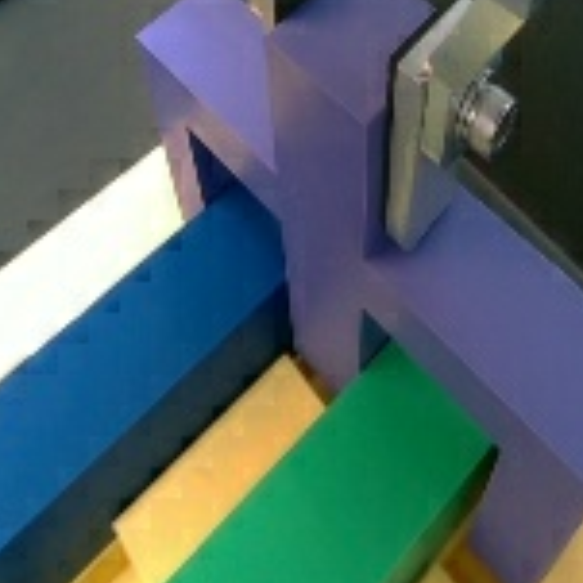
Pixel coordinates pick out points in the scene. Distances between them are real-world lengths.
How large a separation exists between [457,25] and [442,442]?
0.088 meters

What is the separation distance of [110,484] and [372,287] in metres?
0.093

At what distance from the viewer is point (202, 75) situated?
0.177 m

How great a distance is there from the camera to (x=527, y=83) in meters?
0.269

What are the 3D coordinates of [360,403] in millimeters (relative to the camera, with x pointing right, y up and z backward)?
(20, -24, -171)

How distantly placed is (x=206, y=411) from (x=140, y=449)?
24mm

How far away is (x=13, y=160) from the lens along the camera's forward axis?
346 mm

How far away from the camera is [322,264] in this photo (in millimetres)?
165

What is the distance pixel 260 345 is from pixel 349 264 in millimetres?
59

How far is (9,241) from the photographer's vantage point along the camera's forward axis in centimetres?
31.9

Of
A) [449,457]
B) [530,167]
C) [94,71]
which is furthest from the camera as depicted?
[94,71]

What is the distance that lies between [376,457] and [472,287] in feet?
0.153

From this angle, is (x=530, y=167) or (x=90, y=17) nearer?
(x=530, y=167)

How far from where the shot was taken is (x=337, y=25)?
0.130 meters

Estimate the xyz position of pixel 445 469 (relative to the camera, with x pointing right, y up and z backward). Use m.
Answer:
(0.042, -0.036, -0.160)

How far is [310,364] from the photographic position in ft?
0.691

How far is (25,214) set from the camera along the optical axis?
327mm

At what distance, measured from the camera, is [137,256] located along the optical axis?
237mm

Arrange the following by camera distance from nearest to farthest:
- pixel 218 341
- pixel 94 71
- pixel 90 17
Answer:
pixel 218 341 → pixel 94 71 → pixel 90 17

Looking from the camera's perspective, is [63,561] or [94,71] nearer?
[63,561]

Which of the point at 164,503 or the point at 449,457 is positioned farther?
the point at 164,503

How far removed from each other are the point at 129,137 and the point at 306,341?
19.0 centimetres

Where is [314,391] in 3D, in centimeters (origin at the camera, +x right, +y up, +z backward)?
(0.9, -2.7, -21.6)
